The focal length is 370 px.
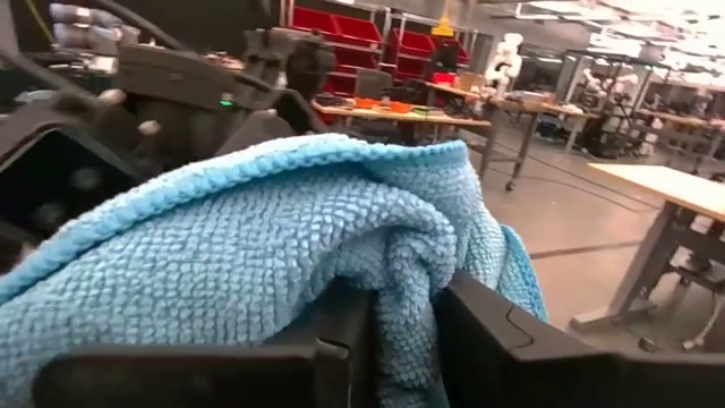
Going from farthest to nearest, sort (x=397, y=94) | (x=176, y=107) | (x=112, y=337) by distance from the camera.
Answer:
(x=397, y=94), (x=176, y=107), (x=112, y=337)

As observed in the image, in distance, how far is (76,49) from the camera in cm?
194.1

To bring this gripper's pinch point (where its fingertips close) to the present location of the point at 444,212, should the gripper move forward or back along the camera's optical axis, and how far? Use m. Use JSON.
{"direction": "back", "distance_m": 0.024}

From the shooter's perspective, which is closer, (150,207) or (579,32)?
(150,207)

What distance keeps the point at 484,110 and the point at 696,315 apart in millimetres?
2323

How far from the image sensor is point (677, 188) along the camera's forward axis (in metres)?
1.751

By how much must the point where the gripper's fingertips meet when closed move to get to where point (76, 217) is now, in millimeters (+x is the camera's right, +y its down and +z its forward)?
(-126, -14, 36)

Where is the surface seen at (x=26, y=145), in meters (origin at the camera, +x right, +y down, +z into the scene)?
(-0.120, -0.021, 0.129)

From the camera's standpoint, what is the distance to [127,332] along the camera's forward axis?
2.48 inches

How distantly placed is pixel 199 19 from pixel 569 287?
3.270m

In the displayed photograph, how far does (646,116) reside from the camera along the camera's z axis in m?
5.026

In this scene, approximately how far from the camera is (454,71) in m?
4.334

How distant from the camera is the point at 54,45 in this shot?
205.2cm

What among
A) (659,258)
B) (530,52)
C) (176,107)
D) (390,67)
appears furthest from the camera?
(530,52)

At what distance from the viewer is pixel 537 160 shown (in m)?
5.213

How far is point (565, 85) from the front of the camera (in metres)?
4.766

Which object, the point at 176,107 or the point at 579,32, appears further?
the point at 579,32

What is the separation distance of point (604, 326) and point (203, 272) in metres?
2.575

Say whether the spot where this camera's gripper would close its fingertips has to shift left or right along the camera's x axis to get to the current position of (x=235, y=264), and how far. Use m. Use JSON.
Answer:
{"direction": "left", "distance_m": 0.034}

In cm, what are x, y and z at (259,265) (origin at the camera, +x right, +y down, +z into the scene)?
(-1.9, 1.1, 6.7)

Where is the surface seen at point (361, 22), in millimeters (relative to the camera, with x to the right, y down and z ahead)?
(-26, -1970, 3936)

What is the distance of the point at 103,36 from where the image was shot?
1954 millimetres

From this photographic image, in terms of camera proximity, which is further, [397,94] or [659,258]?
[397,94]

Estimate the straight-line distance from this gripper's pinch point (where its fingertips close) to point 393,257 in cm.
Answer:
3.1

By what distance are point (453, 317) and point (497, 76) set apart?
12.853ft

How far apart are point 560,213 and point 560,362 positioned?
4111mm

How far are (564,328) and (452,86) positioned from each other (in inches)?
111.70
